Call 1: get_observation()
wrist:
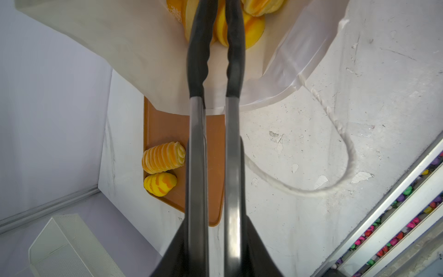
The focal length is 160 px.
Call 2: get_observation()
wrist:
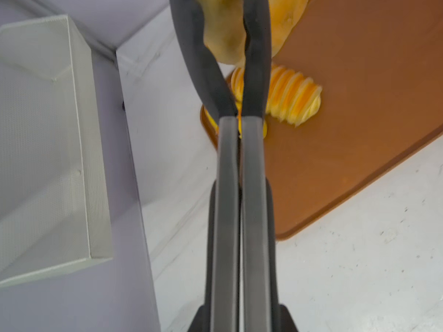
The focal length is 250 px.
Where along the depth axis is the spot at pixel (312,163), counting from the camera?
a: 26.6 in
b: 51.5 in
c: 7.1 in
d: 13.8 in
d

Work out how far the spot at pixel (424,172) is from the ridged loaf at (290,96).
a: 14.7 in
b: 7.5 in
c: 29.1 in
b

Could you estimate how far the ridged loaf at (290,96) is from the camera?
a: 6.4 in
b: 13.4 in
b

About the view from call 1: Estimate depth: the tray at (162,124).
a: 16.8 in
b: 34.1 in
a

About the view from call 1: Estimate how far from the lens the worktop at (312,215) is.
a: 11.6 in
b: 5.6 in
a

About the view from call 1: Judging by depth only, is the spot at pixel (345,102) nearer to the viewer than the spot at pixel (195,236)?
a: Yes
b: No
b

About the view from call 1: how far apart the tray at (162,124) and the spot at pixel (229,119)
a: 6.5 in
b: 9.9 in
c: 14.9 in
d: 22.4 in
c

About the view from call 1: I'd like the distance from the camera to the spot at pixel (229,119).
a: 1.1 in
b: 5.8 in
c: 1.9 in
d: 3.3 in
d

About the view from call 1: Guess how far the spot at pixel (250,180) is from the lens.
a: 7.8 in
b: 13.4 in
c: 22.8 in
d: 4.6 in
b

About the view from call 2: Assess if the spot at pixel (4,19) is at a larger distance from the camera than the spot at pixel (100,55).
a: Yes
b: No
b

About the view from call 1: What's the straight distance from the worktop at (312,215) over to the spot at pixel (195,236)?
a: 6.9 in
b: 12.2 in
b

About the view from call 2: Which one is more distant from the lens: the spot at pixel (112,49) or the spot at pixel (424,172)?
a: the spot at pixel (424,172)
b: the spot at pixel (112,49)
b

